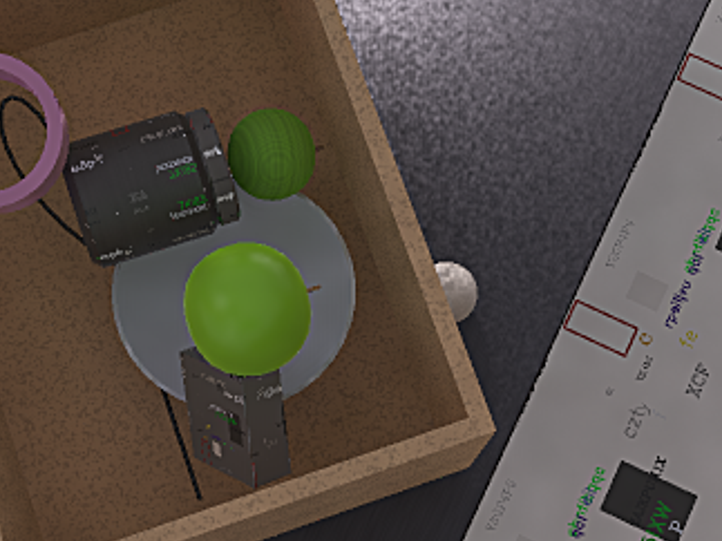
1. the jar @ <150, 186> further than 30 in from cam
(Y/N)
Y
2. Where along the depth axis is point <526, 224>, counting from the camera?
Looks like 44.8 in.
3. Please give distance of point <318, 309> from the jar @ <150, 186>.
I'd say 6.3 in.
4. i need the depth for point <410, 483>
That's 41.8 in.
